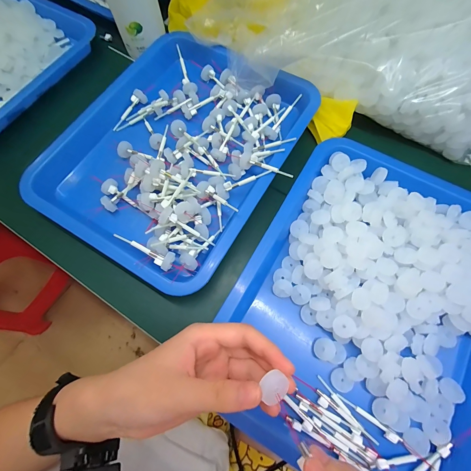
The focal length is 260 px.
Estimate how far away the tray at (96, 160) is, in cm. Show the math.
Opposite edges: (226, 50), (95, 248)
True size ≈ 31.0 cm
Apparent size = √((226 - 95)² + (248 - 50)²) = 237 px
Depth = focal length · true size / apparent size = 260 · 31.0 / 237 = 34.0 cm
